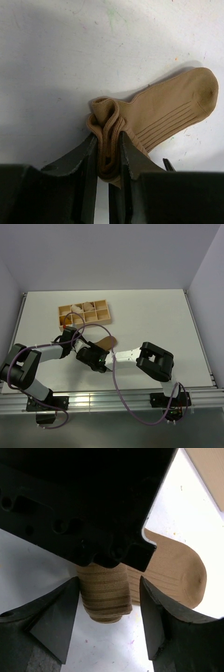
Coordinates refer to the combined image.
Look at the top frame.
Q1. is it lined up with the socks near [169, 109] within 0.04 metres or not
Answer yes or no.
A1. no

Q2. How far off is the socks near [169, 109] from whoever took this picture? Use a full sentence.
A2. The camera is separated from the socks near [169, 109] by 0.198 metres.

